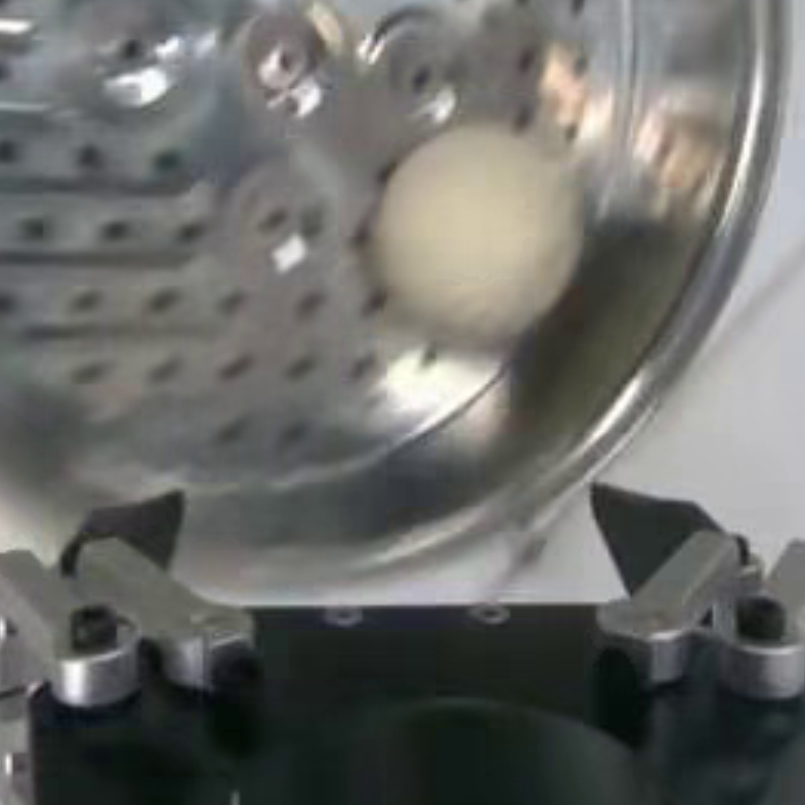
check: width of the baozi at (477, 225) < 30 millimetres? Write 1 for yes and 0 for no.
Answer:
0
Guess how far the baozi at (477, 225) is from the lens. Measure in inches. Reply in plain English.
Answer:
Along the camera's viewing axis, the baozi at (477, 225) is 13.1 inches out.
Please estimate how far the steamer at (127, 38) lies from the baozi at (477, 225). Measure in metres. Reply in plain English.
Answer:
The 3D distance between the steamer at (127, 38) and the baozi at (477, 225) comes to 0.126 metres.
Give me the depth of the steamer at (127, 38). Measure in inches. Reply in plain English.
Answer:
The steamer at (127, 38) sits 12.4 inches from the camera.
